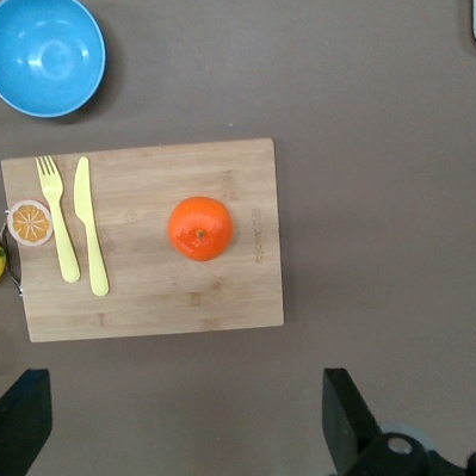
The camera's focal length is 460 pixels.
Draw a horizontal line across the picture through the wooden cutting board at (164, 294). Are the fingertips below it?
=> Yes.
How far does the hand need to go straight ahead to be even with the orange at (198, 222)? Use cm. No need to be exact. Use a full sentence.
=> For the fingertips to be even with the orange at (198, 222), the arm must advance 35 centimetres.
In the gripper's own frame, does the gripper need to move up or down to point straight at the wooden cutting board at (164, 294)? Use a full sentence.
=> In the gripper frame, pointing straight at the wooden cutting board at (164, 294) requires the gripper to move down.
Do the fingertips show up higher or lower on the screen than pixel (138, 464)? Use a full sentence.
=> The fingertips are higher in the 2D image.
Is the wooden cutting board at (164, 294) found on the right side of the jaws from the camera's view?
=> No
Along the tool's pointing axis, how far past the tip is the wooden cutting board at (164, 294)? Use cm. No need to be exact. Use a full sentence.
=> The axial distance from the jaws to the wooden cutting board at (164, 294) is 42 centimetres.
